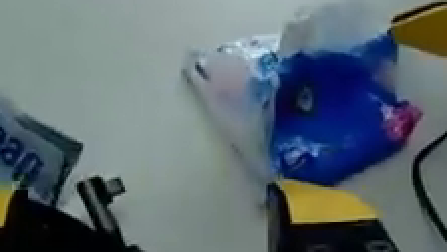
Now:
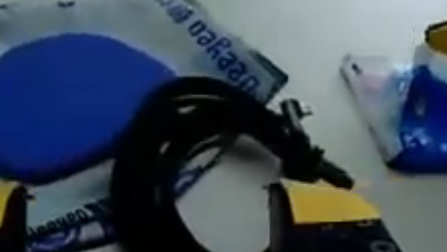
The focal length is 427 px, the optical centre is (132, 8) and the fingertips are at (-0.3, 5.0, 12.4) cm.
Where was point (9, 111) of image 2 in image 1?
out of view
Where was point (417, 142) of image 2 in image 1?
[305, 154]
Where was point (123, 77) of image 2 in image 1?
out of view
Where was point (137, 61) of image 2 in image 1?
out of view
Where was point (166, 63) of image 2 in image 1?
out of view
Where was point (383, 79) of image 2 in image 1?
[243, 81]
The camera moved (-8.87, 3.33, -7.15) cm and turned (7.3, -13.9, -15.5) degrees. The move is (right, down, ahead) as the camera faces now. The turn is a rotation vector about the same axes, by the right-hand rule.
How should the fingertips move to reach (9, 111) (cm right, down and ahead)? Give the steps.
Same point in image 1: out of view, so can't triangulate
Estimated depth ≈ 17.9 cm
Right of the camera ≈ -5.4 cm
Down from the camera ≈ 4.6 cm
Offset = (right, down, depth) - fingertips = (-5.4, 4.6, 17.9) - (-0.3, 5.0, 12.4) = (-5.1, -0.4, 5.5) cm
Between the fingers? no
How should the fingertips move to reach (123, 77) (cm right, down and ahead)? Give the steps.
Same point in image 1: out of view, so can't triangulate
Estimated depth ≈ 21.7 cm
Right of the camera = (x - centre x) * depth / focal length = (123 - 132) * 21.7 / 427 = -0.5 cm
Down from the camera = (y - centre y) * depth / focal length = (77 - 8) * 21.7 / 427 = 3.5 cm
Offset = (right, down, depth) - fingertips = (-0.5, 3.5, 21.7) - (-0.3, 5.0, 12.4) = (-0.2, -1.5, 9.3) cm
Between the fingers? no
